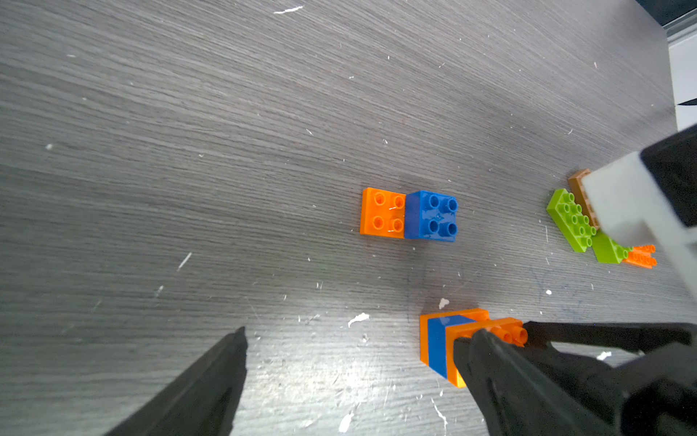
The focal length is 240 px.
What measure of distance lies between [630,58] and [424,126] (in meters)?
0.47

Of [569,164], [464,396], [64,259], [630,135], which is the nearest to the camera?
[64,259]

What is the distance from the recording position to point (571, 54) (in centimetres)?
33.2

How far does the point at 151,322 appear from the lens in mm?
129

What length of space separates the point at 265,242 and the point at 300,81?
0.363 ft

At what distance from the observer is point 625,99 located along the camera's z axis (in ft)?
1.25

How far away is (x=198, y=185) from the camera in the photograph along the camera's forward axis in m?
0.14

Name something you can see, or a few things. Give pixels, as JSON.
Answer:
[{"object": "brown brick", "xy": [579, 184]}]

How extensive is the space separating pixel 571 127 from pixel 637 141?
178mm

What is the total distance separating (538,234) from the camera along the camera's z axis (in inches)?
10.19

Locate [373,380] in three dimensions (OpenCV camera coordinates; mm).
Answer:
(15, 112, 171)

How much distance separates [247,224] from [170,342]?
7.0 centimetres

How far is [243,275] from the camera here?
0.15 m

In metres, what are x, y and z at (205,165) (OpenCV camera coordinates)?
(-0.089, -0.026, 0.147)

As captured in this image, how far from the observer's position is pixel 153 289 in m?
0.13

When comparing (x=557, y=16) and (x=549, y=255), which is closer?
(x=549, y=255)

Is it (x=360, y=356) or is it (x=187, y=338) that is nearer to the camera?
(x=187, y=338)

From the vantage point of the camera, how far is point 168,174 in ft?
0.46
